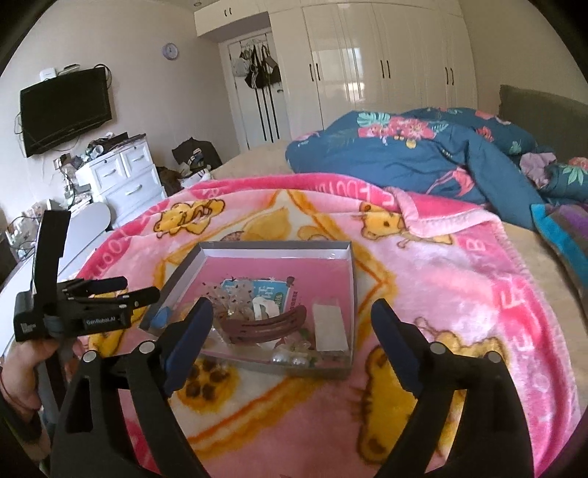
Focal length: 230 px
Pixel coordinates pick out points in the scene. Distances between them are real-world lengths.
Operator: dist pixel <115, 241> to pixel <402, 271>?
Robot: 69.2 cm.
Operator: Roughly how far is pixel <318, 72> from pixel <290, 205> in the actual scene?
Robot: 230.2 cm.
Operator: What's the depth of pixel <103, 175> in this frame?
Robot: 97.9 cm.
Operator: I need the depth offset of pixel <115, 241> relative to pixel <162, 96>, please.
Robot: -114.9 cm.
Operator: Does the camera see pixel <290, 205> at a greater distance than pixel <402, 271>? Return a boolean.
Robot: True
